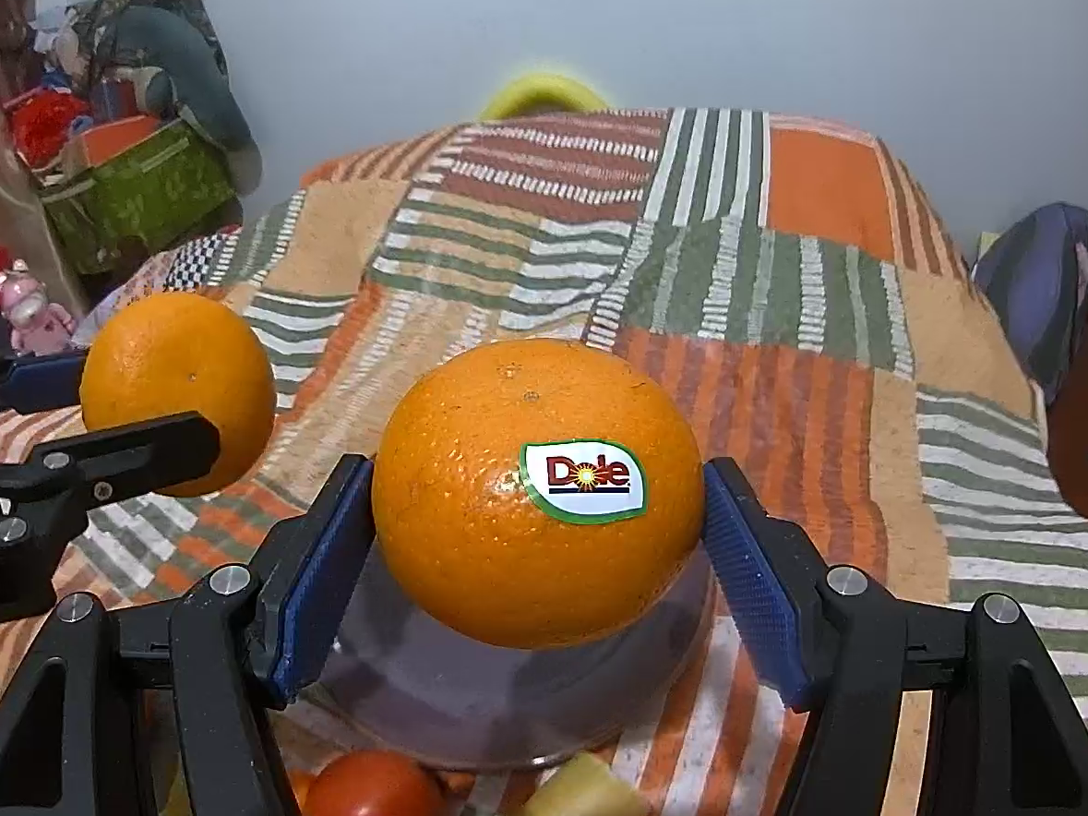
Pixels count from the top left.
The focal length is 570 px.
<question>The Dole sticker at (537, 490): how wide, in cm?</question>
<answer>About 1.4 centimetres.</answer>
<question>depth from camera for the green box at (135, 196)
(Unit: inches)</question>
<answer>I'd say 46.2 inches.</answer>
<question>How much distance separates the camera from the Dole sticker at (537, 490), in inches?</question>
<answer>Looks like 3.5 inches.</answer>
